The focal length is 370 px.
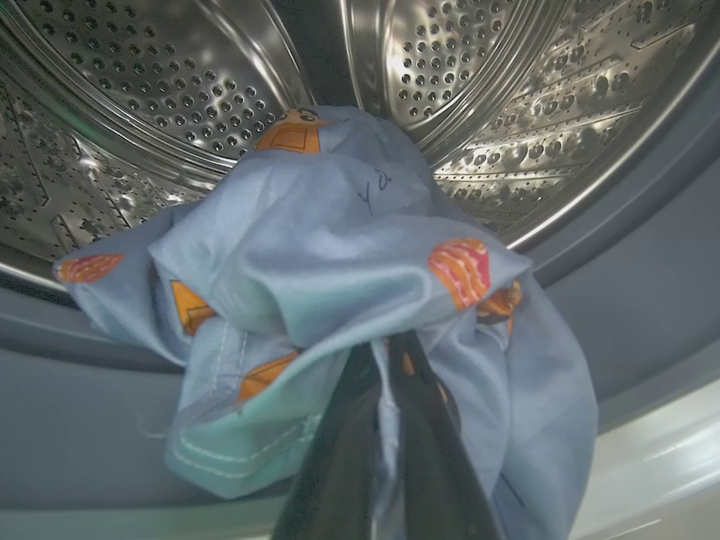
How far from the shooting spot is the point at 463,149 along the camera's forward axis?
362 mm

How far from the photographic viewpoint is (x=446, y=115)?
1.188 ft

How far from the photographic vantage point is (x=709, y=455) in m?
0.118

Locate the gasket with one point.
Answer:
(668,247)

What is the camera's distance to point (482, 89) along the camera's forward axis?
1.132ft

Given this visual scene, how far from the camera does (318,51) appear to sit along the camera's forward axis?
0.332 m

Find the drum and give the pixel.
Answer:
[142, 90]

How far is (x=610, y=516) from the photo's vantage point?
0.136 m

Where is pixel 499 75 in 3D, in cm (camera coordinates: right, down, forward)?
(13.4, -18.8, 33.5)

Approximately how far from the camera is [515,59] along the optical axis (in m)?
0.323

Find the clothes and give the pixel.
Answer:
(337, 247)

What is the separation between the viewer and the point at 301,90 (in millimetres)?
356

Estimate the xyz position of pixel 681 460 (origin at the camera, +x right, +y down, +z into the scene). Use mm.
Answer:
(118, 71, 122)
